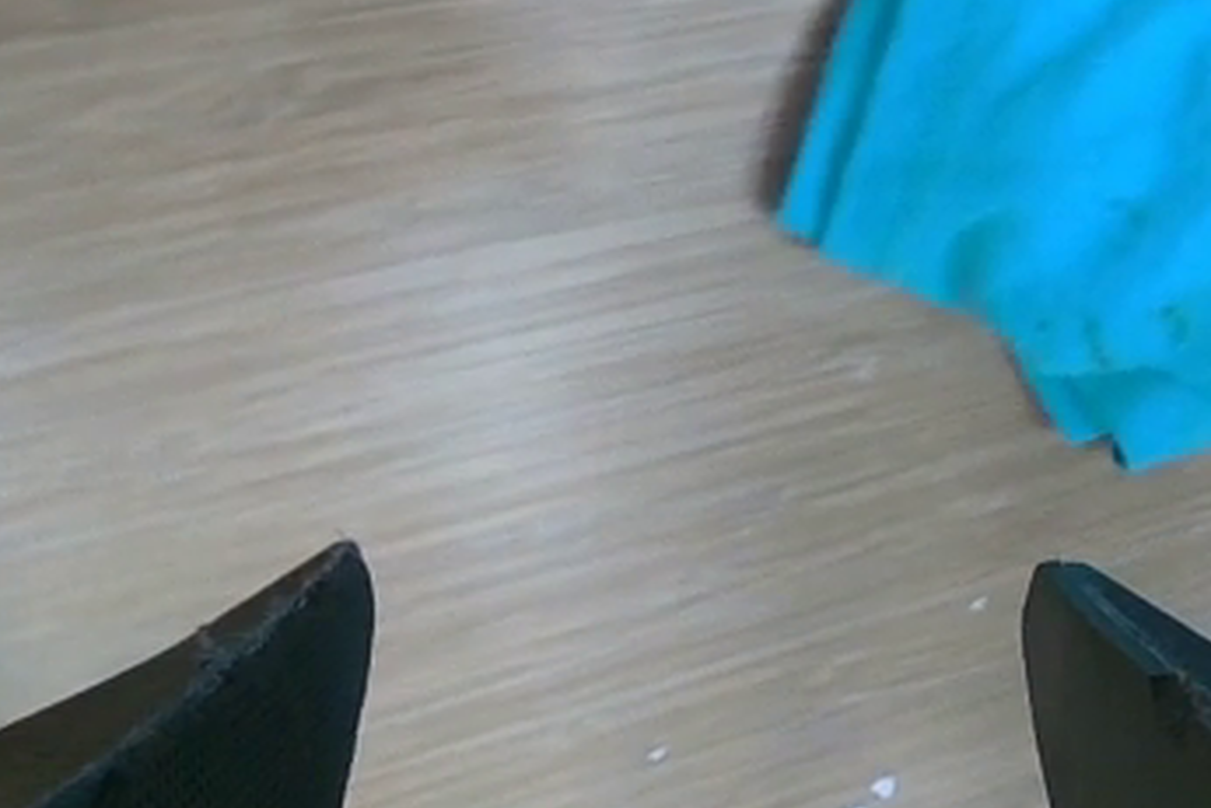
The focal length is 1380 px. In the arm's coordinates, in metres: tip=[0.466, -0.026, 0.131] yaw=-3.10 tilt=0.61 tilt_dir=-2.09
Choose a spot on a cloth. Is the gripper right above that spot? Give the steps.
Cloth: at (1205, 103)
Where the gripper would land: (491, 294)
Gap right in the image ≈ 0.128 m
Gap up in the image ≈ 0.033 m
Image right, in the arm's axes = (cos(yaw), sin(yaw)) = (cos(-3.10), sin(-3.10)) = (-0.999, -0.042)
Image up, in the arm's axes = (-sin(yaw), cos(yaw)) = (0.042, -0.999)
Move = gap right × image right + gap up × image up = 0.128 × (-0.999, -0.042) + 0.033 × (0.042, -0.999) = (-0.126, -0.038) m
Goal = tip + move = (0.466, -0.026) + (-0.126, -0.038) = (0.340, -0.064) m
Distance to move = √((-0.126)² + (-0.038)²) = 0.132 m
Lined up (within 0.02 m)? 0.132 ≥ 0.02, so no
